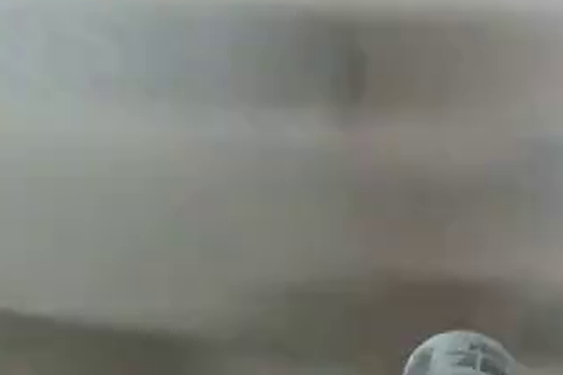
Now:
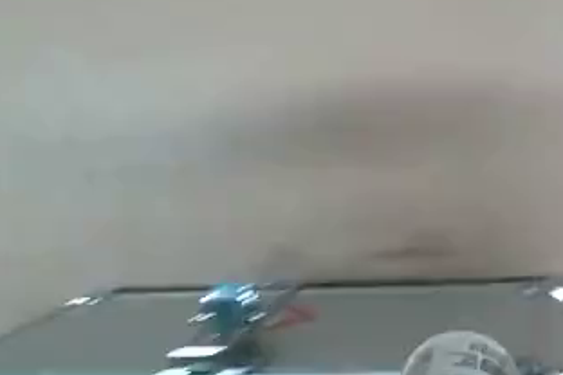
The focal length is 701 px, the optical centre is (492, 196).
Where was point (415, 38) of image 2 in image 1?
out of view
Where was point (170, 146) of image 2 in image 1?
out of view
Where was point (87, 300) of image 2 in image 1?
out of view
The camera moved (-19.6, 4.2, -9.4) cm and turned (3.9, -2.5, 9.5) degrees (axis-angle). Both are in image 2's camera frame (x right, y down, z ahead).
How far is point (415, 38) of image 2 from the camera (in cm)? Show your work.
Same point in image 1: out of view, so can't triangulate
Estimated depth ~ 32.6 cm
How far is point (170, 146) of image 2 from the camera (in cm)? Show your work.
Same point in image 1: out of view, so can't triangulate
Estimated depth ~ 34.4 cm
